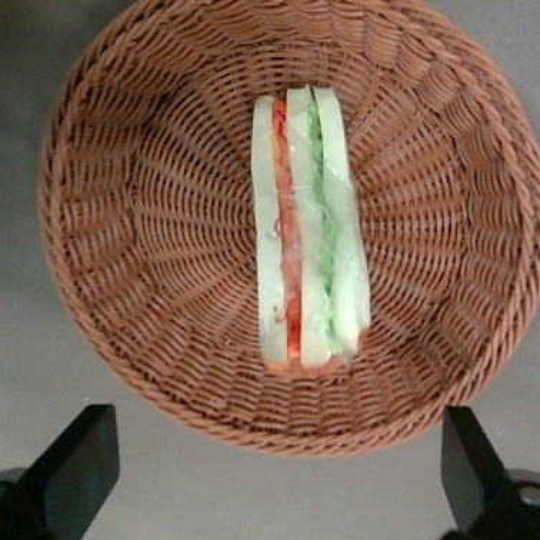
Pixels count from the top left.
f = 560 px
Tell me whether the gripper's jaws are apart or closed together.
The gripper's jaws are wide apart.

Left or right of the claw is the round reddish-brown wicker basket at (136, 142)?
left

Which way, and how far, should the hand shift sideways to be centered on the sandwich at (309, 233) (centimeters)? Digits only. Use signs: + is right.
0.5

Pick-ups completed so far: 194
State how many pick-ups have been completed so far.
194 pick-ups

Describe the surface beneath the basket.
The basket is on a plain grey surface.

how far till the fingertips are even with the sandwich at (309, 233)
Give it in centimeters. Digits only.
11.0

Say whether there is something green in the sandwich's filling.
Yes, there is a green layer in the filling.

